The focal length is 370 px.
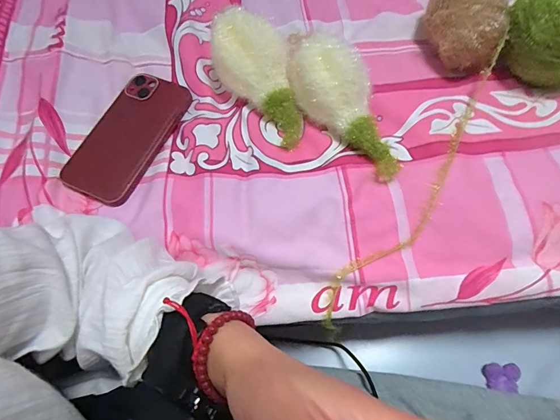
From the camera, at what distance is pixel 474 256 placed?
0.340m

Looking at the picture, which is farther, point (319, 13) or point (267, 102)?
point (319, 13)

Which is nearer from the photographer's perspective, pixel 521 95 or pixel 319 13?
pixel 521 95

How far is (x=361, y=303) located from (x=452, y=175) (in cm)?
14.7

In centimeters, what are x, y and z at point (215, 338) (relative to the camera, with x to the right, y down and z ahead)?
(-3.8, 7.5, 21.4)

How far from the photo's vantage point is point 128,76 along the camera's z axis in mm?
391

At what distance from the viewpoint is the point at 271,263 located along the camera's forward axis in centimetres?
33.2

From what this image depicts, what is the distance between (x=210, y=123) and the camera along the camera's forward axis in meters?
0.372

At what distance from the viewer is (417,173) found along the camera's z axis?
34.6 centimetres

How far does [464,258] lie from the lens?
0.339m

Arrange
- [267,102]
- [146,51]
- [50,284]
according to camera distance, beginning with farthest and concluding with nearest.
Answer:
[146,51], [267,102], [50,284]

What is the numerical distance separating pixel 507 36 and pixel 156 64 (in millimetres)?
361

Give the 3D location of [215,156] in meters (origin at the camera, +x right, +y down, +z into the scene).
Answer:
(-0.062, -0.052, 0.355)

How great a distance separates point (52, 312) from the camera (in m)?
0.250

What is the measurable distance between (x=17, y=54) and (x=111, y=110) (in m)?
0.130

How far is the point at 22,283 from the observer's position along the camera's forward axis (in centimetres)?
22.8

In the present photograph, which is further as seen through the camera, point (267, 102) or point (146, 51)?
point (146, 51)

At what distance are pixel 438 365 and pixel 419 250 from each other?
269mm

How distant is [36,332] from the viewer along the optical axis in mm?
249

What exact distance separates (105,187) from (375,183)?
257 mm

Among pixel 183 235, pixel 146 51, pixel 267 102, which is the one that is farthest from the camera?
pixel 146 51

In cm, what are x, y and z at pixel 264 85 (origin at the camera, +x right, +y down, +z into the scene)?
(-1.6, -12.4, 36.5)

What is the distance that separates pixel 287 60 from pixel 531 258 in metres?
0.301
